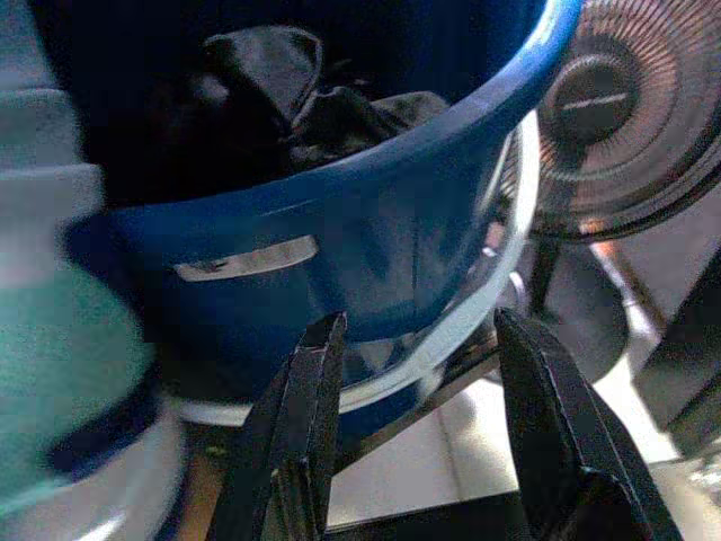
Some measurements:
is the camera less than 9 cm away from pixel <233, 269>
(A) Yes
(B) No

B

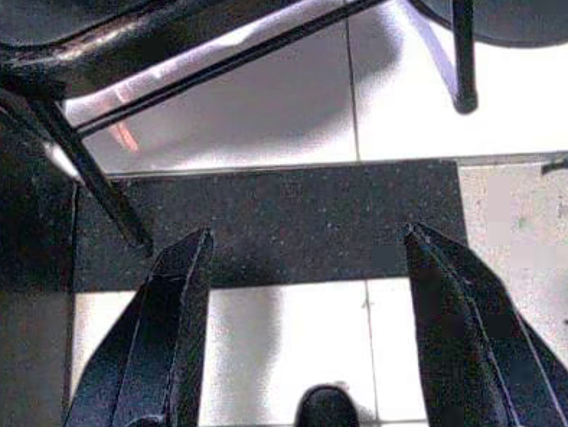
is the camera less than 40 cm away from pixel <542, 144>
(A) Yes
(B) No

B

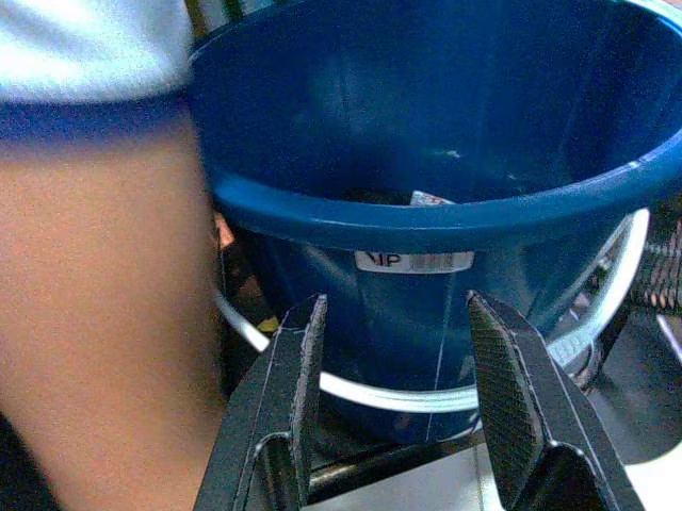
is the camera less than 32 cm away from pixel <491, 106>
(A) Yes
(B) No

B

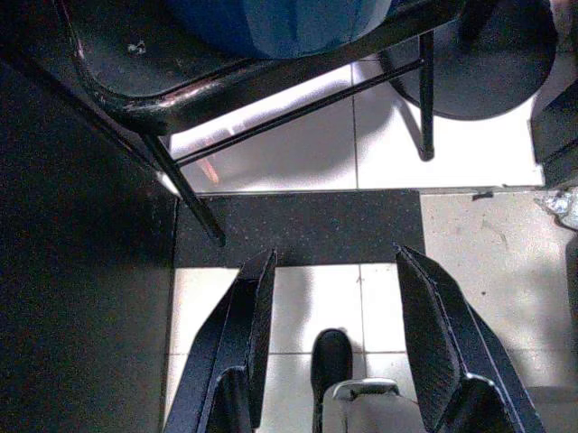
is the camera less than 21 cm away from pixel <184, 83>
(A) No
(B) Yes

A

